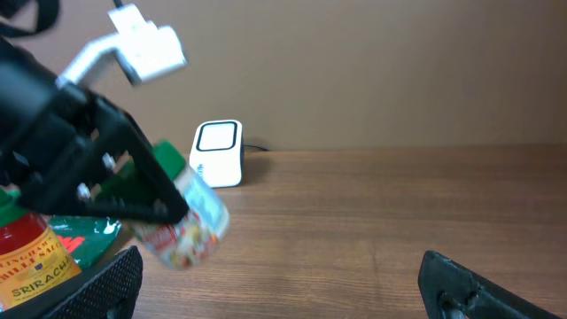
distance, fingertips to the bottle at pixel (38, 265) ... 23.8 centimetres
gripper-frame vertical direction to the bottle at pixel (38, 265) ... down
